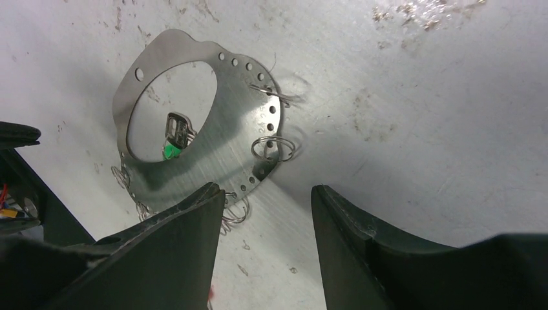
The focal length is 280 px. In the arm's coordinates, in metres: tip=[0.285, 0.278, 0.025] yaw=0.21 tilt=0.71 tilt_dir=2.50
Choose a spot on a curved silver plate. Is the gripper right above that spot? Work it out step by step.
Curved silver plate: at (218, 161)
Going straight down, the gripper lands at: (282, 176)
Error right in the picture ≈ -0.047 m
Error up in the picture ≈ 0.001 m
Picture right, in the arm's axes = (cos(yaw), sin(yaw)) = (cos(0.21), sin(0.21)) = (0.978, 0.208)
Picture up, in the arm's axes = (-sin(yaw), cos(yaw)) = (-0.208, 0.978)
Move = error right · picture right + error up · picture up = -0.047 · (0.978, 0.208) + 0.001 · (-0.208, 0.978) = (-0.046, -0.009) m
New position = tip + move = (0.285, 0.278) + (-0.046, -0.009) = (0.239, 0.269) m
Distance to move = √((-0.046)² + (-0.009)²) = 0.047 m
Lined up (within 0.02 m)? 0.047 ≥ 0.02, so no
